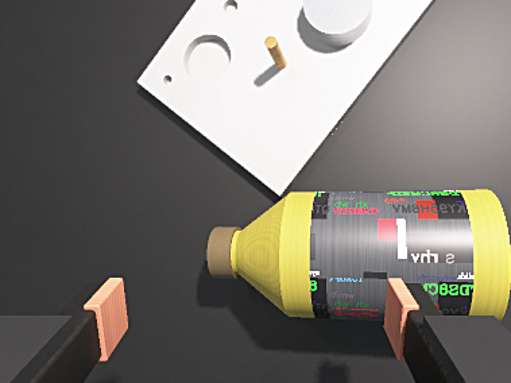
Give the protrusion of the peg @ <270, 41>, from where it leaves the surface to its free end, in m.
approximately 0.031 m
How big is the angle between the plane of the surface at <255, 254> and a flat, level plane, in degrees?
approximately 37 degrees
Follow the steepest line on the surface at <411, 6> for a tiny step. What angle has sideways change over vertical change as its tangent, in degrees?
approximately 90 degrees
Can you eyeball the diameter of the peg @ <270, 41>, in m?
approximately 0.007 m
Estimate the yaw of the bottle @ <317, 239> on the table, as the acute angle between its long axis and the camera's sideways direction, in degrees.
approximately 1 degree
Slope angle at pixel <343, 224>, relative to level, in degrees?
approximately 28 degrees
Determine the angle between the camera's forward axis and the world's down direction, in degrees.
approximately 17 degrees
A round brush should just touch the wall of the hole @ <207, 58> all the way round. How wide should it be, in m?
approximately 0.034 m
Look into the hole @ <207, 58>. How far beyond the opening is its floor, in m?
approximately 0.008 m
